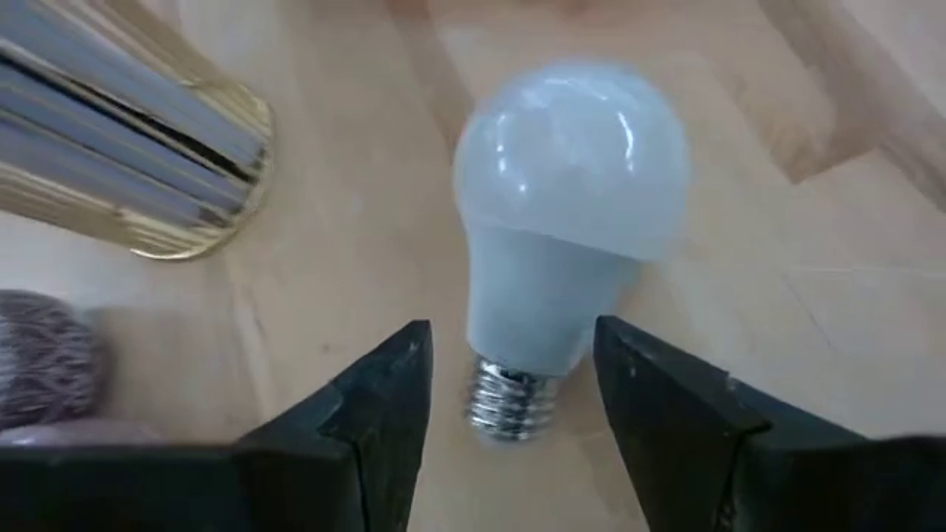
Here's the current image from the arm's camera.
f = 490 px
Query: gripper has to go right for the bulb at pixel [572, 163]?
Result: Yes.
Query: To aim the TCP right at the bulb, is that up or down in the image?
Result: Up.
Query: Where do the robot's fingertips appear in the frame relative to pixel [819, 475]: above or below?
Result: Above.
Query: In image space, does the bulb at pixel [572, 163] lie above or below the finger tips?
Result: Above.
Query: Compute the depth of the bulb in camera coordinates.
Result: 4.6 in.
